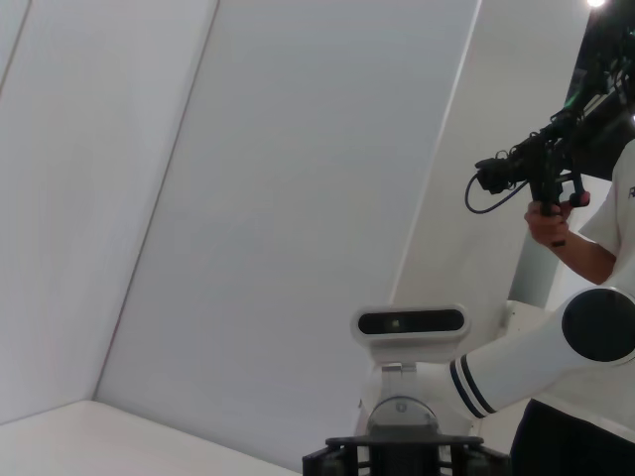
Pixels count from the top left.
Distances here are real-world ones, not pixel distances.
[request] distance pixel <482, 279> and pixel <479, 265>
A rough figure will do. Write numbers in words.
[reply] Four centimetres
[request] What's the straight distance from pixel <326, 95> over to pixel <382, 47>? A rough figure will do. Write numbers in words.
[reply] Eleven centimetres
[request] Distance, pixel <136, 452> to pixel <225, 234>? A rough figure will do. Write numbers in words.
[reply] Thirty-three centimetres
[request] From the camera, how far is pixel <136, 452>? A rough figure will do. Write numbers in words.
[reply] Seventy-eight centimetres
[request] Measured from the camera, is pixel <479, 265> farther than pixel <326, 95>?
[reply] Yes
